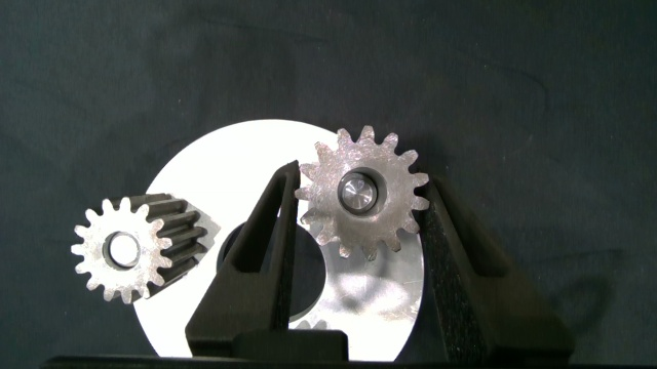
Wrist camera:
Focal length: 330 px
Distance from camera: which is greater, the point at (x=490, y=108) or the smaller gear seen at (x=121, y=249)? the point at (x=490, y=108)
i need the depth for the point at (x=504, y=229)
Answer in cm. 15.4cm
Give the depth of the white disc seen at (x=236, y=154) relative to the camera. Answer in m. 0.149m
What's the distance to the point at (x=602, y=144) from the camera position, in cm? 15.0cm
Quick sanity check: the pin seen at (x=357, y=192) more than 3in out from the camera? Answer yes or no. yes
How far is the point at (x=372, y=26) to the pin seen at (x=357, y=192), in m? 0.086m
